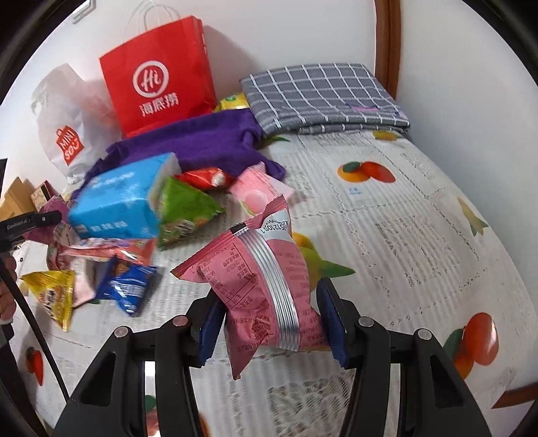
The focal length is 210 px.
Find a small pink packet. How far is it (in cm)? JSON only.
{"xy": [255, 188], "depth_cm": 20.8}
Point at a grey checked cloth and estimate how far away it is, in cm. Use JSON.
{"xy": [312, 97], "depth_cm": 36.7}
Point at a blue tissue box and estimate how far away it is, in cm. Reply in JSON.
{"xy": [118, 202], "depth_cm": 16.4}
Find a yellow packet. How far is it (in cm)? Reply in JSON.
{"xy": [236, 101], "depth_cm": 38.2}
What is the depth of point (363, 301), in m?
0.139
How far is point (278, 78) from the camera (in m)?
0.385
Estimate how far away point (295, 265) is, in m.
0.096
